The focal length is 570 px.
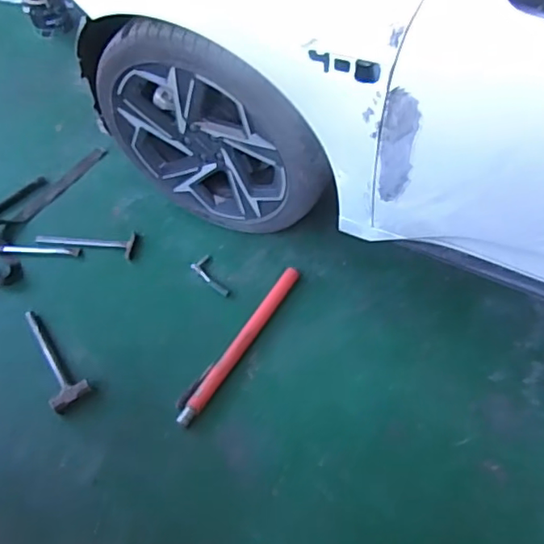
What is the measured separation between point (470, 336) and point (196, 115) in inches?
38.08

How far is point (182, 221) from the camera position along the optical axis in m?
1.814

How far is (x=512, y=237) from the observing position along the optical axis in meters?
1.382

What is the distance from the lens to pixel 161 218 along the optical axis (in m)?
1.829

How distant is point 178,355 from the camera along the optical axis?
1.529 meters

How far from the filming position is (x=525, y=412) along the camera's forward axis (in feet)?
4.923

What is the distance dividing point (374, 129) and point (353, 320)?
61.4cm

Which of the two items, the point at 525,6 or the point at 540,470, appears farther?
the point at 540,470

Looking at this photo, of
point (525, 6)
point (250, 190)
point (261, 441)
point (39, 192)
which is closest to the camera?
point (525, 6)

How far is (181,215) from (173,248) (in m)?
0.142

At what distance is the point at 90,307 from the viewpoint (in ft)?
5.386

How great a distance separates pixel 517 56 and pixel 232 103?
640 mm

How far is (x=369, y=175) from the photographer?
1.306 metres

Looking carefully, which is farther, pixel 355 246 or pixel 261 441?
pixel 355 246

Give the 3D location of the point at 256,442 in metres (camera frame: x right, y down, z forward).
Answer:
(-0.040, 0.434, 1.439)

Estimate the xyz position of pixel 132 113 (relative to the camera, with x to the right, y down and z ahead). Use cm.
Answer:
(-38.6, -44.0, 157.1)

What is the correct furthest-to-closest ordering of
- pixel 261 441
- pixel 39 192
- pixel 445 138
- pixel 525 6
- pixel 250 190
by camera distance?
pixel 39 192 → pixel 250 190 → pixel 261 441 → pixel 445 138 → pixel 525 6

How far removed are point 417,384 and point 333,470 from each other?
32.7cm

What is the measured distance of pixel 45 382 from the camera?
59.94 inches

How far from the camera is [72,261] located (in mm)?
1730

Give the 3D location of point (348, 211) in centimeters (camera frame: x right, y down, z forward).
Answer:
(19.7, -15.5, 145.8)

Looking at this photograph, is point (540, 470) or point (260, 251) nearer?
point (540, 470)

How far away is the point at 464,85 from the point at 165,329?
98.0 centimetres
